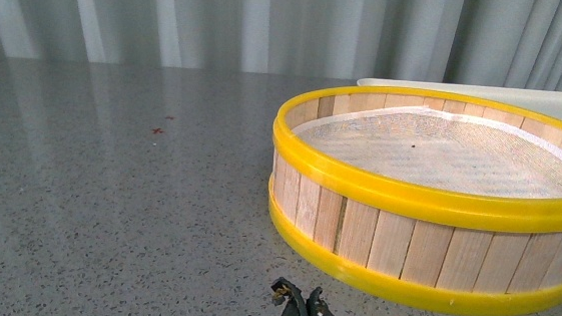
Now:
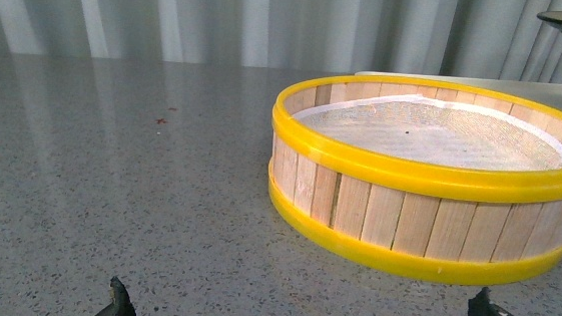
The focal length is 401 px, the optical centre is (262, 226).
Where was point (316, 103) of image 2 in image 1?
[318, 115]
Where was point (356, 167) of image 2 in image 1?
[362, 191]
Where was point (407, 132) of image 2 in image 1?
[413, 146]
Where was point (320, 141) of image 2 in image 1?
[323, 162]
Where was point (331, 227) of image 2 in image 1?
[335, 252]
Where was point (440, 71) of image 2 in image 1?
[444, 76]
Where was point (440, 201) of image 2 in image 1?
[454, 230]
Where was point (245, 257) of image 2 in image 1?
[244, 284]
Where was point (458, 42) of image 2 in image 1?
[462, 48]
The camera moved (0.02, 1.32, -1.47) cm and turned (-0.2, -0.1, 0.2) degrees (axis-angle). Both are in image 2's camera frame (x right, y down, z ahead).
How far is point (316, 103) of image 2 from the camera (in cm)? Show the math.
Match in image 1: (318, 115)
Lens distortion: small
Without the rotation = (318, 115) rotated by (0.2, 0.1, -0.2) degrees = (318, 113)
Disparity in y = 113 - 103 = 10 px
Pixels from centre = 113 - 226 = -113 px
Depth = (focal length * move down - pixels from centre * move ahead) / disparity = (401 * 1.32 - (-113) * (-1.47)) / 10 = (529.32 - 166.11) / 10 = 363.21 / 10 = 36.3 cm
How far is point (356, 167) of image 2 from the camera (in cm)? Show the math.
Match in image 1: (362, 191)
Lens distortion: small
Without the rotation = (362, 191) rotated by (0.2, 0.1, -0.2) degrees = (363, 189)
Disparity in y = 189 - 167 = 22 px
Pixels from centre = 189 - 226 = -37 px
Depth = (focal length * move down - pixels from centre * move ahead) / disparity = (401 * 1.32 - (-37) * (-1.47)) / 22 = (529.32 - 54.39) / 22 = 474.93 / 22 = 21.6 cm
